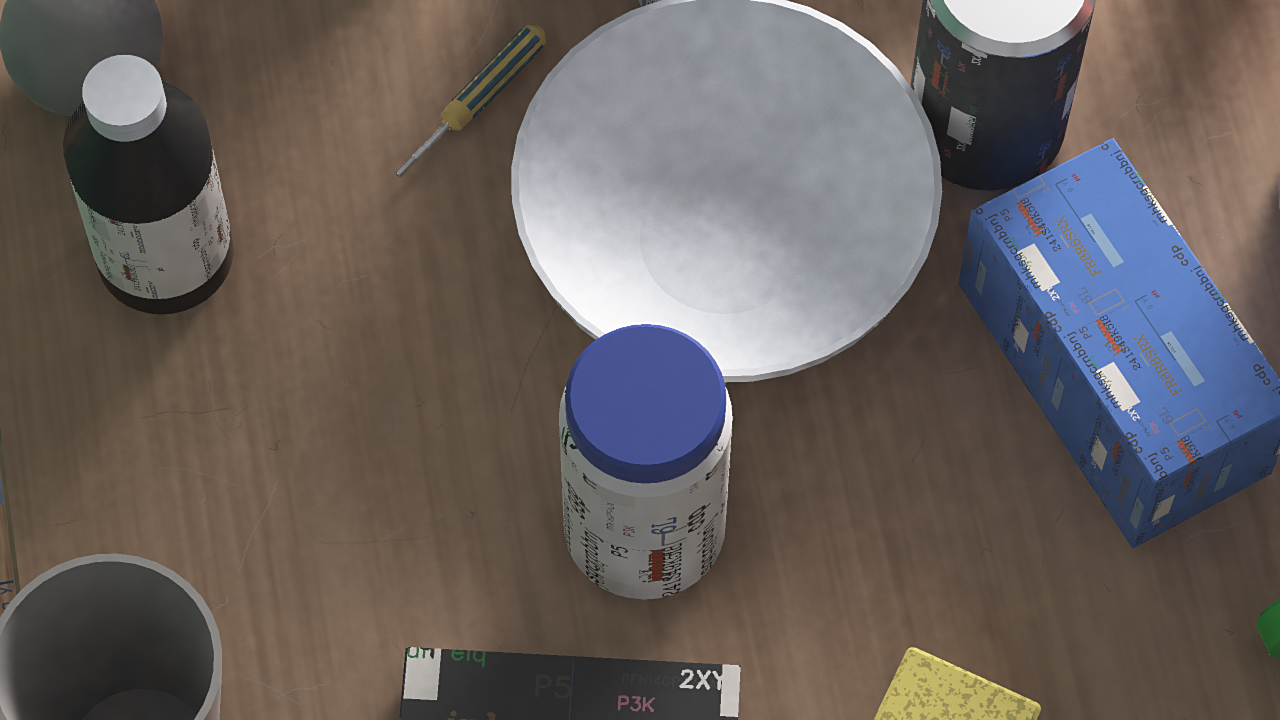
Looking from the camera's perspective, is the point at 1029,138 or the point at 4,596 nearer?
the point at 1029,138

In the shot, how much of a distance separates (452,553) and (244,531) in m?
0.083

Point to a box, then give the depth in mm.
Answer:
(1123,342), 1422 mm

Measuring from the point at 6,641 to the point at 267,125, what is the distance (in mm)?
292

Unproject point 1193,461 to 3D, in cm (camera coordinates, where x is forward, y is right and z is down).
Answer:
(140.2, 21.0, 3.8)

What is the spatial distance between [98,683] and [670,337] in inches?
10.36

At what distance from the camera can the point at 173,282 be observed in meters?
1.476

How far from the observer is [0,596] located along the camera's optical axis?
2.426 metres

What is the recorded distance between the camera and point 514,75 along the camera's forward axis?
1540 millimetres

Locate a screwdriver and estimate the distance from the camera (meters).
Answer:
(485, 86), 1.532 meters

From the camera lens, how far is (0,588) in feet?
7.968

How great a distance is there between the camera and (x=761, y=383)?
1489mm

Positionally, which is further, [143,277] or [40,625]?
[143,277]

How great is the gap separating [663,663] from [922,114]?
0.812 feet

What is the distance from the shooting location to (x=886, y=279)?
4.846ft

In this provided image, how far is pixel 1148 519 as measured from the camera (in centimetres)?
143.5

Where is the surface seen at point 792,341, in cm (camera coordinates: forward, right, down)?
(148.2, 6.1, -0.7)

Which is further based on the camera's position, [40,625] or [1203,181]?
[1203,181]

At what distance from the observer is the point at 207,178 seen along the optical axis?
143.3 cm
